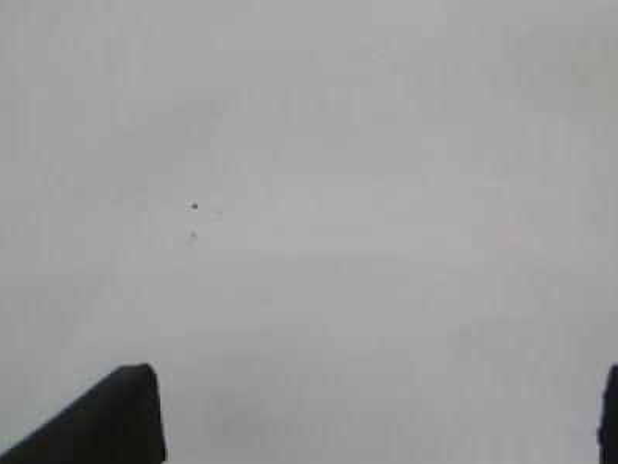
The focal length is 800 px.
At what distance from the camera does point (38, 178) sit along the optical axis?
0.48 m

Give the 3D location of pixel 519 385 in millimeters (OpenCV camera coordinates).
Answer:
(98, 71, 367)

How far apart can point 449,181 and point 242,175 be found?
0.12m

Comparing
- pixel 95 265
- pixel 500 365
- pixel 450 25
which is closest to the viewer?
pixel 500 365

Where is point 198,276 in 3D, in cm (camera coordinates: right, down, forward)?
(-5.7, 2.3, 42.8)

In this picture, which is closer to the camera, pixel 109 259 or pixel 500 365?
pixel 500 365

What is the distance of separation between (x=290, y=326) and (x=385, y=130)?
14.2cm

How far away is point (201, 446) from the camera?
0.37 metres

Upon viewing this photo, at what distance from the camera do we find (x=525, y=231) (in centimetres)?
41.9

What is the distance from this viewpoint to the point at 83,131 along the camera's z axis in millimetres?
501

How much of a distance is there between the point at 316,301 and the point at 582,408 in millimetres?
139

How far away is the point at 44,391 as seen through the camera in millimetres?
398

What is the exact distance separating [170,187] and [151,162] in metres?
0.02

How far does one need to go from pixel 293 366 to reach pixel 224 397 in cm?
3.5

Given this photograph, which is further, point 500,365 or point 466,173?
point 466,173

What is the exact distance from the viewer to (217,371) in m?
0.39

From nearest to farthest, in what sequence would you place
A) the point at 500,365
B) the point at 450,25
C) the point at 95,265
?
1. the point at 500,365
2. the point at 95,265
3. the point at 450,25

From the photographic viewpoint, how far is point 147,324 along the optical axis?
0.41 m

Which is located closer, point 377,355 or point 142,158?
point 377,355

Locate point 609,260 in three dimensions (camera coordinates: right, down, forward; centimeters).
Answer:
(15.4, 1.5, 40.2)

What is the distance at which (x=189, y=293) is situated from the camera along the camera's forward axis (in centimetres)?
42.2

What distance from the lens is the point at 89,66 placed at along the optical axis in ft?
1.76

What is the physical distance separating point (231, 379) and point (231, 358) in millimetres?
11
